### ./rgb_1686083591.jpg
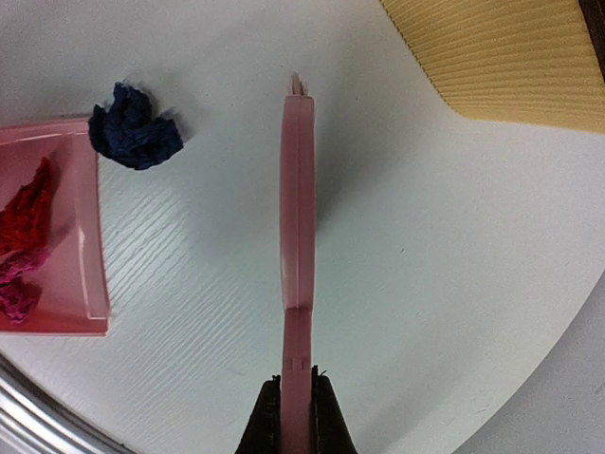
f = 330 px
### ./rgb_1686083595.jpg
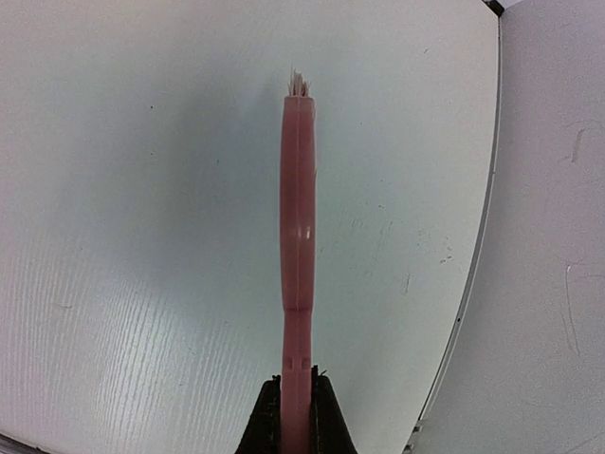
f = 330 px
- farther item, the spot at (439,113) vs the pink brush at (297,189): The spot at (439,113)
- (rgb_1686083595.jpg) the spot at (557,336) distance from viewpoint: 0.250 m
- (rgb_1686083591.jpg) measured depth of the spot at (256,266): 0.222 m
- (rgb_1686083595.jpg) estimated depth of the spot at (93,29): 0.192 m
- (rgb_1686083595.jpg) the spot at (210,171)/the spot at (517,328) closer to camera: The spot at (210,171)
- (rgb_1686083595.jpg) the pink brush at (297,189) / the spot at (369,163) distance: 0.214 m
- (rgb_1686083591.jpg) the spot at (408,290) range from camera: 0.264 m
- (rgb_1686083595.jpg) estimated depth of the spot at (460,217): 0.337 m
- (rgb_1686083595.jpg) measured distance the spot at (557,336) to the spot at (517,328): 0.049 m
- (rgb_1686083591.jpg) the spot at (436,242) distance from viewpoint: 0.261 m
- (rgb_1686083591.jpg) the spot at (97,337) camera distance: 0.200 m
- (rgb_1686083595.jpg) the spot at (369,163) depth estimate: 0.288 m
